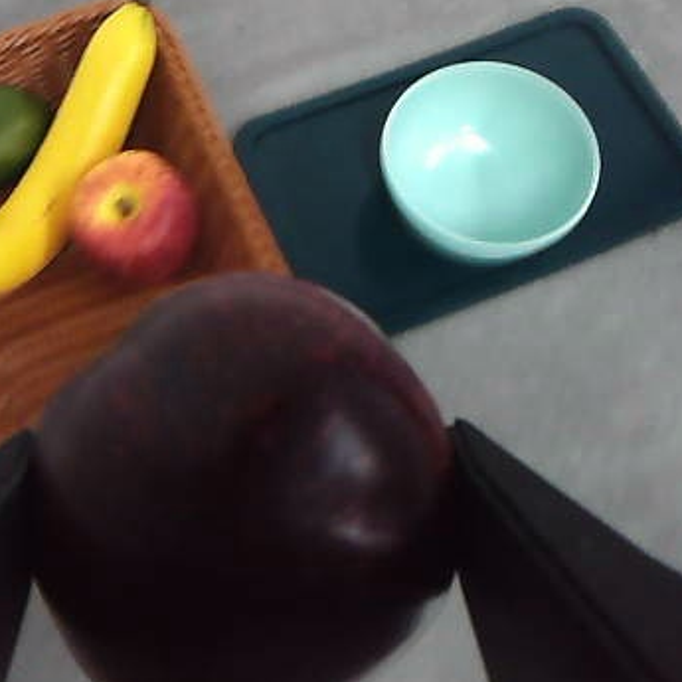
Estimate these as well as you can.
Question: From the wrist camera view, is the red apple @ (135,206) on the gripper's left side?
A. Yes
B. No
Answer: A

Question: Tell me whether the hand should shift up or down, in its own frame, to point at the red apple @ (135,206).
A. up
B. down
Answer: B

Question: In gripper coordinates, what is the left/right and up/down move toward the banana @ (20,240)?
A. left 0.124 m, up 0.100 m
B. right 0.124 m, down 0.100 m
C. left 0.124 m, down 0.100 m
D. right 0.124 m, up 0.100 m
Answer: C

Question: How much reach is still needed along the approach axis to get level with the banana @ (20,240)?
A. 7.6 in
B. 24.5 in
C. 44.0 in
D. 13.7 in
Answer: D

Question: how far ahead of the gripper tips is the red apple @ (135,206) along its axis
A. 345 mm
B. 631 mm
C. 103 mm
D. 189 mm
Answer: A

